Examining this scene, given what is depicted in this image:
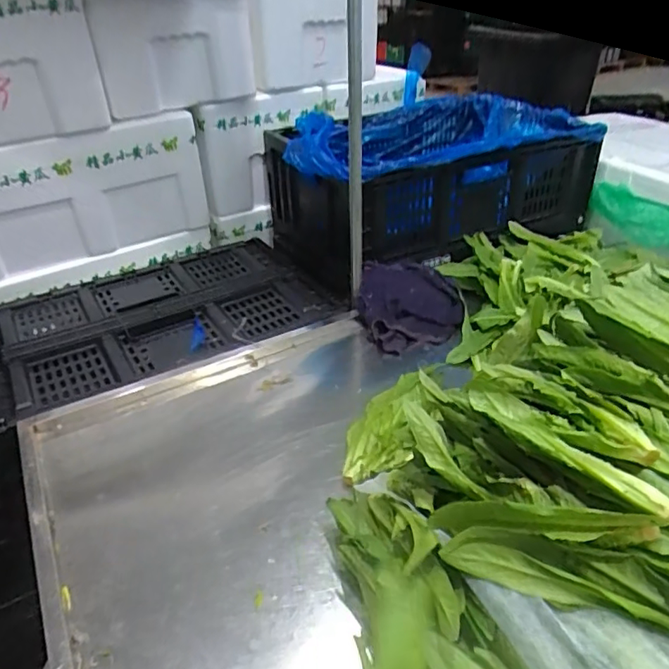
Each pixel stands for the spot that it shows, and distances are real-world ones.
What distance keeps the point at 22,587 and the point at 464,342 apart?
816mm

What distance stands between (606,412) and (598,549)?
10.5cm

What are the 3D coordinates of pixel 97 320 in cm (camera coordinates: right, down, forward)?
(-44.1, -2.6, 102.8)

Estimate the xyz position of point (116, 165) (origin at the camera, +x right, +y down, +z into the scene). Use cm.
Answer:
(-42.2, -32.7, 106.9)

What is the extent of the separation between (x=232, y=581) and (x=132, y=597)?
101 millimetres

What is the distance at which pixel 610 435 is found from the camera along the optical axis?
42.2cm

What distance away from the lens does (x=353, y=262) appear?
0.921m

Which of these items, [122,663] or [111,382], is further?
[111,382]

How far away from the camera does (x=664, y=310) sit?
48.1 centimetres

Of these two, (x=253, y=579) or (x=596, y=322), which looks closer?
(x=596, y=322)

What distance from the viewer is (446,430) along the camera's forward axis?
507 millimetres

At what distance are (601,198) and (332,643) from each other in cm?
100.0

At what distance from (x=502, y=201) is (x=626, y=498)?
0.820 m

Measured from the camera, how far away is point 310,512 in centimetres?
63.4

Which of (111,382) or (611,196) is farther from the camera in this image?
(611,196)

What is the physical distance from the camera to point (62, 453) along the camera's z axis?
2.481ft

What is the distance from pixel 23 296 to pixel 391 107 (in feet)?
2.933

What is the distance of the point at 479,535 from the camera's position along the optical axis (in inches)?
16.05

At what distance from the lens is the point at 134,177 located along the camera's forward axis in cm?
110.1

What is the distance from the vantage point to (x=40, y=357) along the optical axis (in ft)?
2.983

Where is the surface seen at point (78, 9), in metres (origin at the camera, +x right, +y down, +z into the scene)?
(-0.447, -0.568, 0.965)

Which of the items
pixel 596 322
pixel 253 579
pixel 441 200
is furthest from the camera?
pixel 441 200

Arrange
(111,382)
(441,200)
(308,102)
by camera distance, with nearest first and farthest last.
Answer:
(111,382)
(441,200)
(308,102)
